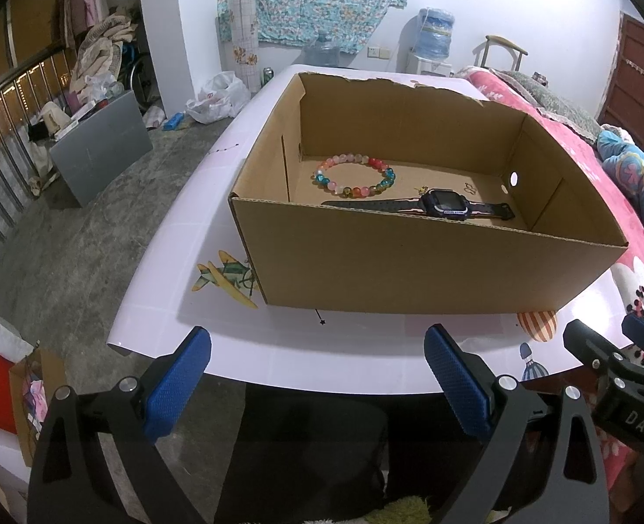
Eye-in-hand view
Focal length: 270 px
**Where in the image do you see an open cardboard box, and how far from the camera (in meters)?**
426,267, 0.148 m

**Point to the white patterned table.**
172,256

